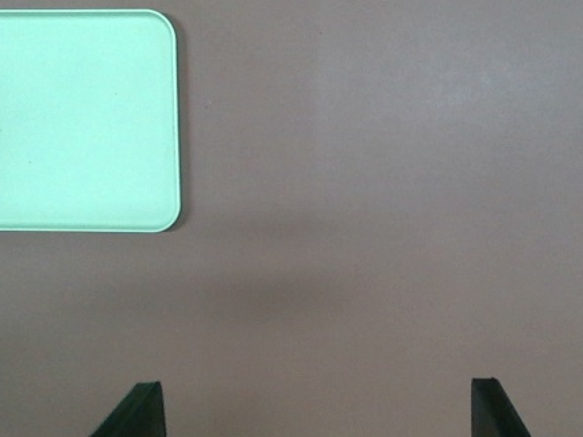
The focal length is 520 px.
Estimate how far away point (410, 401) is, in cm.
66.2
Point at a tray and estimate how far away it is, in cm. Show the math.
Position in the image: (47, 108)
Opposite edges: (49, 11), (49, 229)
Size in the image = 229 - 11 = 218 px
Physical size ≈ 26.6 cm
Distance = focal length * physical size / size in the image = 520 * 26.6 / 218 = 63.4 cm
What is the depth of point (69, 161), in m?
0.638
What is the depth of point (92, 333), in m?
0.667
